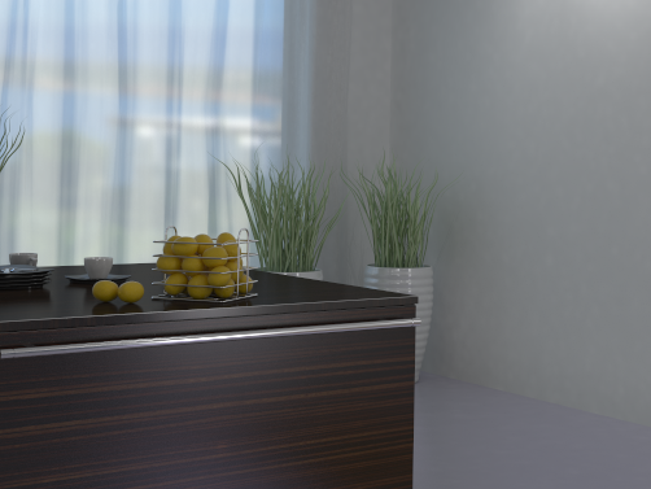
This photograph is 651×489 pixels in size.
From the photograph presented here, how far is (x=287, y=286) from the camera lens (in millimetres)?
3225

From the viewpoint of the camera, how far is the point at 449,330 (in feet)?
21.9

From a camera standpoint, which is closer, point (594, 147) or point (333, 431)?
point (333, 431)

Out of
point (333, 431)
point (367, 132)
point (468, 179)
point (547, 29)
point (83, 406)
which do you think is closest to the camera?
point (83, 406)

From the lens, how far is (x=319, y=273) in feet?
20.1

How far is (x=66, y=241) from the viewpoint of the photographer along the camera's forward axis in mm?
6043

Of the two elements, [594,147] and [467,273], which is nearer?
[594,147]

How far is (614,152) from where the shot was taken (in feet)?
18.1

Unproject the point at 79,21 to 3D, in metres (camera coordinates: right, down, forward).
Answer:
(-1.27, -1.16, 6.02)

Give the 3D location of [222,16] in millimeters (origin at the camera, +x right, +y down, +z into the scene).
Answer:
(-576, -1274, 6415)

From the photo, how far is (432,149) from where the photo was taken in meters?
6.78

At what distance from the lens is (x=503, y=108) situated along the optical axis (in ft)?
20.4

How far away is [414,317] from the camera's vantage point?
299 centimetres

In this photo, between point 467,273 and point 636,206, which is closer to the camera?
point 636,206

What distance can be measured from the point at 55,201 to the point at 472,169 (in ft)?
7.41

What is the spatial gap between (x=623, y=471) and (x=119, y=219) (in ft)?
9.72

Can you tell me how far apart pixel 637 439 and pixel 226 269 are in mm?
2961

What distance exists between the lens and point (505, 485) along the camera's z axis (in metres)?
4.39

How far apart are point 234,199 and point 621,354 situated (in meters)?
2.34

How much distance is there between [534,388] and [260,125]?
2126mm

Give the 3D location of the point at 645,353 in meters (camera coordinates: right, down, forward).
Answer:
(1.51, 0.52, 5.40)

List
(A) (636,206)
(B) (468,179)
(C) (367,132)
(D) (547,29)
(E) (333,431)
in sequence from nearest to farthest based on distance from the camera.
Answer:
(E) (333,431)
(A) (636,206)
(D) (547,29)
(B) (468,179)
(C) (367,132)

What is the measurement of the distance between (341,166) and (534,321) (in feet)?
4.64
